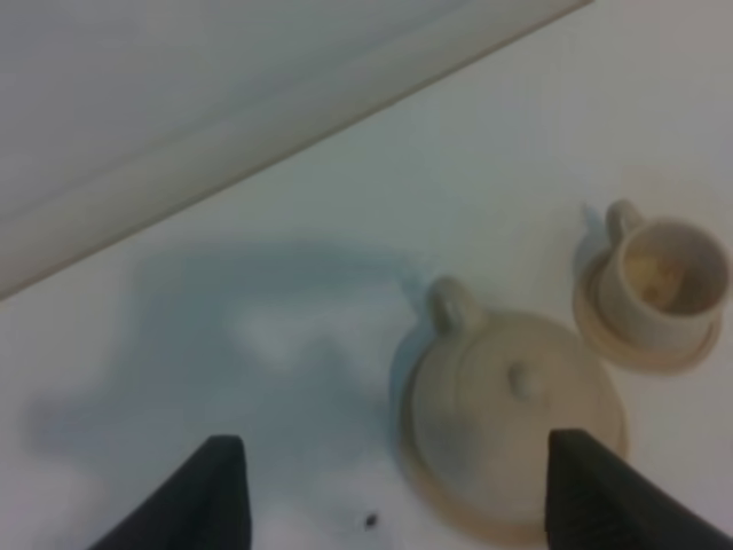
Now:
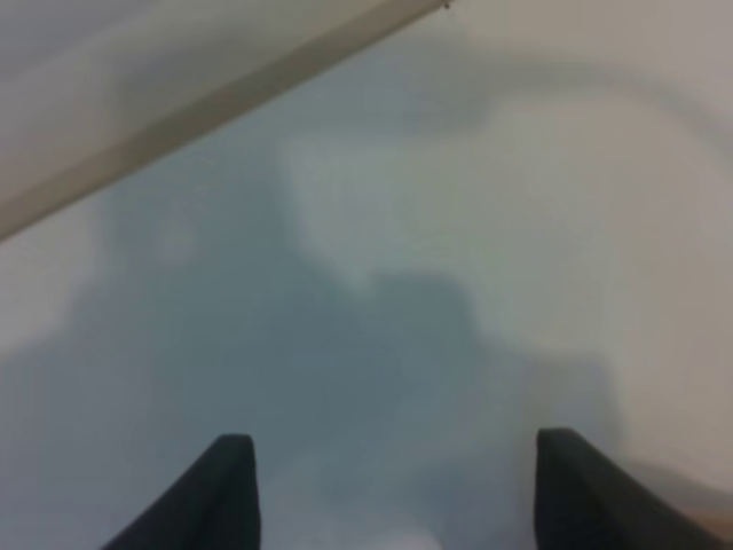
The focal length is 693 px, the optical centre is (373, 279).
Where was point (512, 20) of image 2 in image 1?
[414, 101]
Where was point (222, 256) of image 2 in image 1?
[272, 206]
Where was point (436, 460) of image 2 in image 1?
[376, 292]
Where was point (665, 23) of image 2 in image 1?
[489, 102]
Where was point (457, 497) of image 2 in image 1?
[385, 307]
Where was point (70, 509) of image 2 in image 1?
[200, 314]
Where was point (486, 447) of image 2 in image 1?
[399, 286]
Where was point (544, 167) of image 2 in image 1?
[429, 166]
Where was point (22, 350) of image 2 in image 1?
[176, 247]
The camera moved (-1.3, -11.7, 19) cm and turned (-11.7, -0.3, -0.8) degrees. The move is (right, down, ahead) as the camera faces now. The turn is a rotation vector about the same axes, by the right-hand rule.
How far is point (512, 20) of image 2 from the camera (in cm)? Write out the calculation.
Same point in image 1: (414, 101)
Lens distortion: small
With the camera's turn undone = (414, 101) rotated by (11.7, 0.3, 0.8) degrees = (425, -60)
Disparity in x = 425 - 512 = -87 px
Pixels from centre = 425 - 373 = 52 px
Depth = (focal length · move right - pixels from centre · move ahead) / disparity = (693 · (-1.3) - 52 · 19) / (-87) = (-900.9 - 988) / (-87) = -1888.9 / (-87) = 21.7 cm
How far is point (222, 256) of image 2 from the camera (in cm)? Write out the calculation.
Same point in image 1: (272, 206)
Lens distortion: small
With the camera's turn undone = (272, 206) rotated by (11.7, 0.3, 0.8) degrees = (273, 56)
Disparity in y = 56 - 256 = -200 px
Pixels from centre = 56 - 279 = -223 px
Depth = (focal length · move down - pixels from centre · move ahead) / disparity = (693 · (-11.7) - (-223) · 19) / (-200) = (-8108.1 - (-4237)) / (-200) = -3871.1 / (-200) = 19.4 cm
